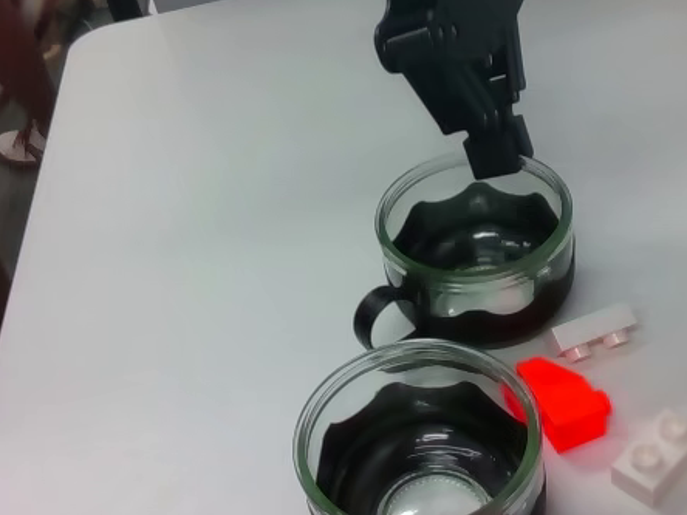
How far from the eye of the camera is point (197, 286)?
1.418 ft

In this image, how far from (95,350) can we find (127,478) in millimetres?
77

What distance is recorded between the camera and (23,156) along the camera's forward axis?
6.636 ft

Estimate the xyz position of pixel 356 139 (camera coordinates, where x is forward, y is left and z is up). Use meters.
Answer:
(0.499, -0.007, 0.063)

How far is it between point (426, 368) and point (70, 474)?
0.146 meters

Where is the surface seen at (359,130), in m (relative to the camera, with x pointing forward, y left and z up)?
(0.505, -0.009, 0.069)

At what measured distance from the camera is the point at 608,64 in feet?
1.663

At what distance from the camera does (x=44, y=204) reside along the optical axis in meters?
0.509

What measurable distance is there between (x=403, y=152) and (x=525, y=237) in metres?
0.108

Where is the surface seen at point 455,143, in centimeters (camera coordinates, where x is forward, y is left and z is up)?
(47.6, -5.7, 5.9)

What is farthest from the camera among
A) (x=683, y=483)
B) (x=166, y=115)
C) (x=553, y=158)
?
(x=166, y=115)

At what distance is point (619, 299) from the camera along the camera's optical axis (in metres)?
0.373

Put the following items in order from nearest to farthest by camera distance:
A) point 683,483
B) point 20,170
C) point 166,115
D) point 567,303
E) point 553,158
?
point 683,483
point 567,303
point 553,158
point 166,115
point 20,170

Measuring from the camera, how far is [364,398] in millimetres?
320

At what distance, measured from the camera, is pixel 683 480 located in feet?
1.008

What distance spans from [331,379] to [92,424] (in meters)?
0.122

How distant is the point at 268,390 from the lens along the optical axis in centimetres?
37.4

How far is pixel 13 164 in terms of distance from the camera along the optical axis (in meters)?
2.008

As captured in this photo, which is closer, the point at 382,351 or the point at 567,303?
the point at 382,351

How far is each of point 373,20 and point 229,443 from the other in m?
0.334

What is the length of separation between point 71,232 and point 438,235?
0.199 m

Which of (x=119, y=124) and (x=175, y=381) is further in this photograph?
(x=119, y=124)

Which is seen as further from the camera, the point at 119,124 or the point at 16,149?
the point at 16,149
